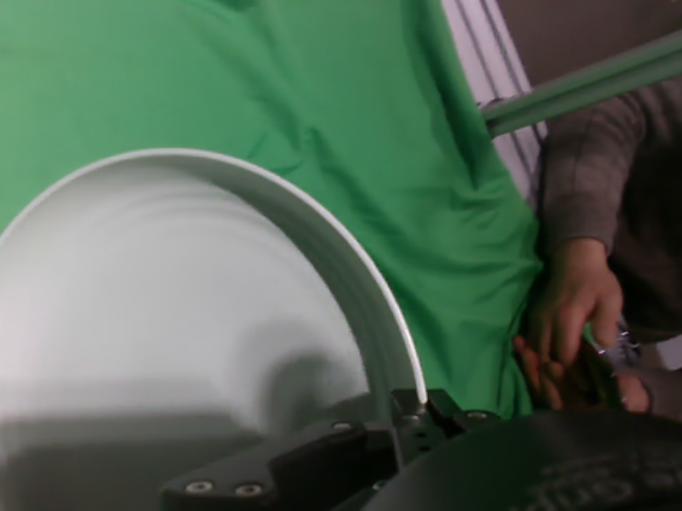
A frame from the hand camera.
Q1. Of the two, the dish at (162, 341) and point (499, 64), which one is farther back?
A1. My answer is point (499, 64).

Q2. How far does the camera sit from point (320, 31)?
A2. Around 24.3in.

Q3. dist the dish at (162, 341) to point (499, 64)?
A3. It comes to 27.1in.

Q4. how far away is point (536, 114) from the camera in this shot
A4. 25.6in, roughly.

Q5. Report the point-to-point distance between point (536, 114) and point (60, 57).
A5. I'd say 17.3in.

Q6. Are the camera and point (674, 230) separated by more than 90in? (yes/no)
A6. no

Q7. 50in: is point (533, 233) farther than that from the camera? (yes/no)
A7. no

